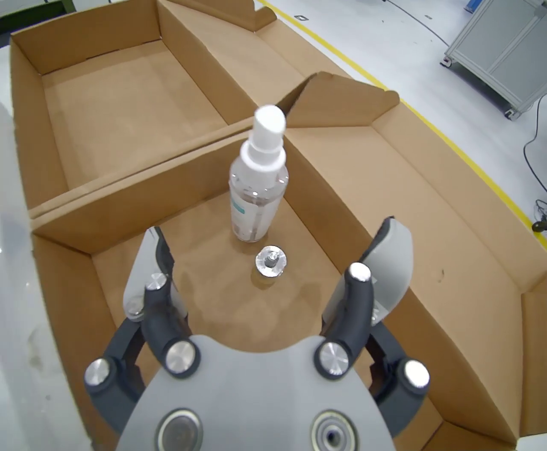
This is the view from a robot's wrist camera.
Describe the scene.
A grey two-fingered gripper is open above a cardboard box. Inside the box are a clear spray bottle with a white cap and a small round silver metal object. Another cardboard compartment sits beside it, and a pale floor with a yellow line and a grey cabinet is in the background.

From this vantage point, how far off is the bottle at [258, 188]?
Around 12.6 centimetres.

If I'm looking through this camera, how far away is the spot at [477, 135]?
The spot at [477, 135] sits about 153.1 centimetres away.

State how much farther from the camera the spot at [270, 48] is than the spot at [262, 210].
Roughly 24.4 centimetres.

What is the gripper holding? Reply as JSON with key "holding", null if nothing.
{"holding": null}

